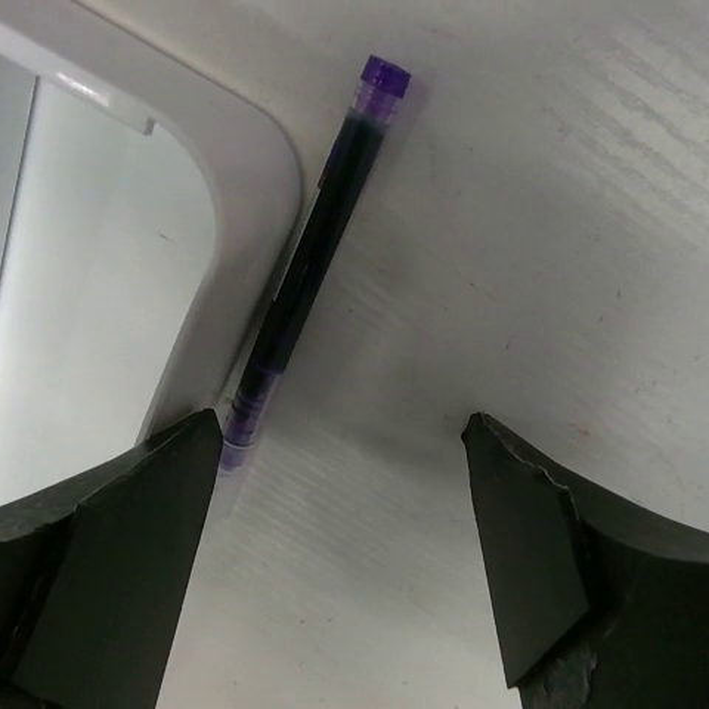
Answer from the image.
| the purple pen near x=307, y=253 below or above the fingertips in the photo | Above. |
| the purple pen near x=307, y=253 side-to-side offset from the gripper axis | Left by 0.008m. |
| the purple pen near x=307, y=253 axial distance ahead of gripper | 0.023m. |
